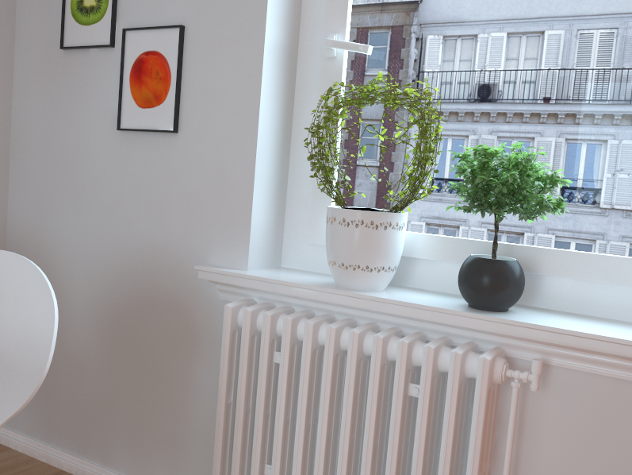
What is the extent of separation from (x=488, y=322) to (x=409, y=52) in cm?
78

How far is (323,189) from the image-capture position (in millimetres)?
1928

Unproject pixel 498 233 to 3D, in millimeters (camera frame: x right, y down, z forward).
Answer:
(469, -9, 1845)

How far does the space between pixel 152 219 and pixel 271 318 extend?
603 millimetres

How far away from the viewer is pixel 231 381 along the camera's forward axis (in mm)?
1947

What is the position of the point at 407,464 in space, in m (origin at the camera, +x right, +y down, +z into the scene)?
(0.22, 0.56, 1.74)

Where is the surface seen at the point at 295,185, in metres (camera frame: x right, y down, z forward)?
(-0.06, -0.16, 2.15)

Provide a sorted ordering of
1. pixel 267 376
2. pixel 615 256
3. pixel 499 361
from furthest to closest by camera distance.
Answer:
pixel 267 376
pixel 615 256
pixel 499 361

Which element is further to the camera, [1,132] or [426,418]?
[1,132]

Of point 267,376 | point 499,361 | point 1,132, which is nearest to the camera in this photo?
point 499,361

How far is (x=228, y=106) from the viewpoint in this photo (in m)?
2.04

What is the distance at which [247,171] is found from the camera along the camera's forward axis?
202cm

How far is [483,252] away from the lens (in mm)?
1854

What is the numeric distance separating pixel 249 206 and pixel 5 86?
1.14m

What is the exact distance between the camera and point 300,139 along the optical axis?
2.14 m

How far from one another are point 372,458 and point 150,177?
1096 millimetres

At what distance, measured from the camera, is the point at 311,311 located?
1.91 meters

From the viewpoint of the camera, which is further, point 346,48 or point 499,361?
point 346,48

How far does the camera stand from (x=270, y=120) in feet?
6.70

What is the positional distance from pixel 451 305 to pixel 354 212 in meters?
0.33

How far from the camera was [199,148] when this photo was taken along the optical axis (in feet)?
6.89

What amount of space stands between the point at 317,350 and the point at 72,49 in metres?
1.36

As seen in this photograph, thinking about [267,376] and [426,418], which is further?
[267,376]
